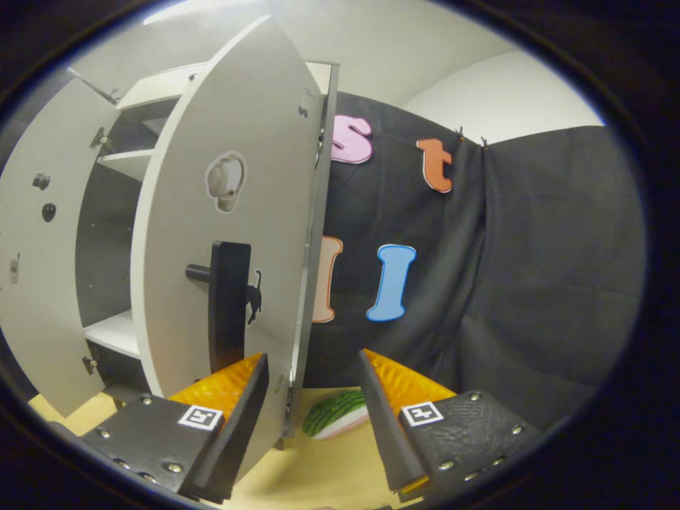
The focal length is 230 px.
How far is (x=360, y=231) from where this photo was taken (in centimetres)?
76.3

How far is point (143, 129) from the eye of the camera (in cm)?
34.3

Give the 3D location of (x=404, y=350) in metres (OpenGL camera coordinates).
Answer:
(0.283, -0.453, -0.855)

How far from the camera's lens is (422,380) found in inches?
3.58

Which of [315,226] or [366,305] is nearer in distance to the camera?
[315,226]

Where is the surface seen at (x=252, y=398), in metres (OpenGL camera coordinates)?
(-0.037, -0.075, -0.078)

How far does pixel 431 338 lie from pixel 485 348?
0.271 meters

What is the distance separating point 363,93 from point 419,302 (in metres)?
2.282

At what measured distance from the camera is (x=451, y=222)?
0.876 meters

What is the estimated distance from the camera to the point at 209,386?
0.249ft

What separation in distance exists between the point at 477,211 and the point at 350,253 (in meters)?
0.657

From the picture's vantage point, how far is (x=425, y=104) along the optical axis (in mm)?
1502

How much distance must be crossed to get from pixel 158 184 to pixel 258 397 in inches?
4.79

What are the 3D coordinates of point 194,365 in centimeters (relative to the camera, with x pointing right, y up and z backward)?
(-8.1, -7.2, -9.5)

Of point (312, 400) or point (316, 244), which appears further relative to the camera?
point (312, 400)

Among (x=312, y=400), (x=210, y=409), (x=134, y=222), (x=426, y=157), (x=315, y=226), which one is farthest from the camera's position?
(x=426, y=157)

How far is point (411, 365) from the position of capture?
0.878m

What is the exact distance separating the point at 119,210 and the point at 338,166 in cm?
69.7

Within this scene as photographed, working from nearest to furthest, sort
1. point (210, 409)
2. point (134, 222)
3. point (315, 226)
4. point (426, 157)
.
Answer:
point (210, 409) → point (315, 226) → point (134, 222) → point (426, 157)

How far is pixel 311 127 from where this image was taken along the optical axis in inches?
11.52

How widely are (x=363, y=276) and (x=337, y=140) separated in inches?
21.78

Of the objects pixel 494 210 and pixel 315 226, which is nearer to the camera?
pixel 315 226

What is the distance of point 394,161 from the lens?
787 mm
